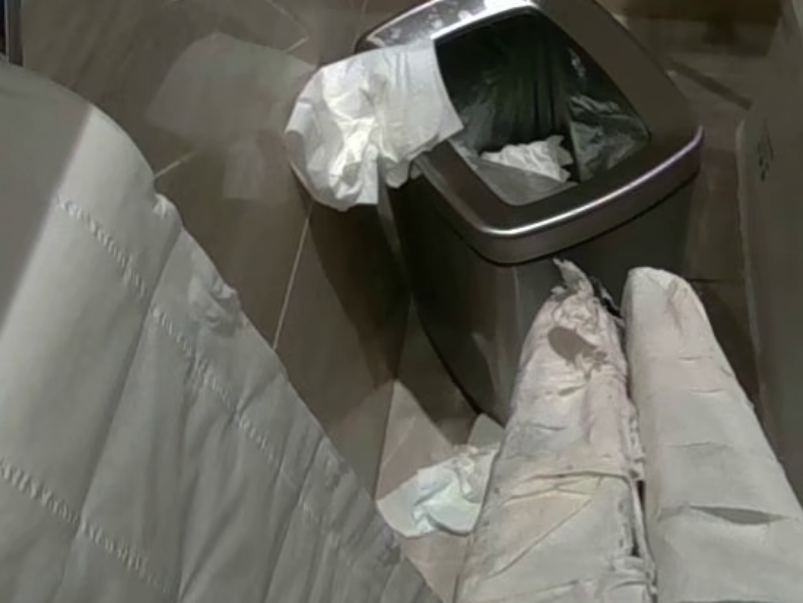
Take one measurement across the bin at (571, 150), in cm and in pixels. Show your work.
Physical size ≈ 22.1 cm
Edge pixels: (396, 248), (678, 91)
Size in pixels = √((678 − 396)² + (248 − 91)²) = 323 px
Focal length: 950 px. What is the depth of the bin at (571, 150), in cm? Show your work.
Distance from the camera = focal length × physical size / size in pixels = 950 × 22.1 / 323 = 65.0 cm
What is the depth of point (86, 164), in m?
0.190
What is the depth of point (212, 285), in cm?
23.7
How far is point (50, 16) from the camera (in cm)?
31.5
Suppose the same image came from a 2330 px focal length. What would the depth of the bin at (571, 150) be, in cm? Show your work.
Distance from the camera = focal length × physical size / size in pixels = 2330 × 22.1 / 323 = 159.4 cm
